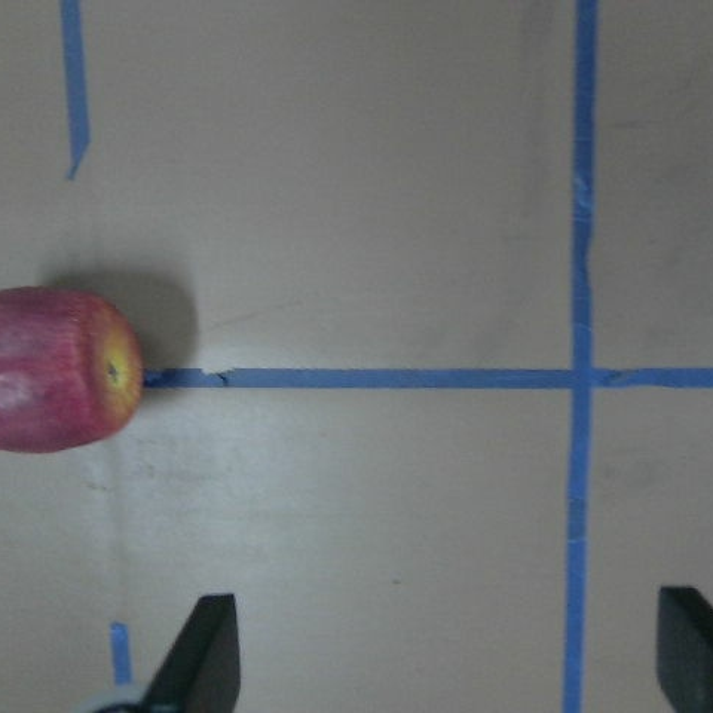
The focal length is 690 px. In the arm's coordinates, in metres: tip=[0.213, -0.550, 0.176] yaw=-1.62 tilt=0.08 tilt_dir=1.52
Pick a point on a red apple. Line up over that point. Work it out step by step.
Red apple: at (40, 367)
Spot straight below the gripper: (446, 429)
Error right in the image ≈ -0.166 m
Error up in the image ≈ 0.043 m
Image right, in the arm's axes = (cos(yaw), sin(yaw)) = (cos(-1.62), sin(-1.62)) = (-0.049, -0.999)
Image up, in the arm's axes = (-sin(yaw), cos(yaw)) = (0.999, -0.049)
Move = error right × image right + error up × image up = -0.166 × (-0.049, -0.999) + 0.043 × (0.999, -0.049) = (0.051, 0.164) m
Goal = tip + move = (0.213, -0.550) + (0.051, 0.164) = (0.264, -0.386) m
Distance to move = √(0.051² + 0.164²) = 0.172 m
Lined up already (within 0.02 m)? 0.172 ≥ 0.02, so no
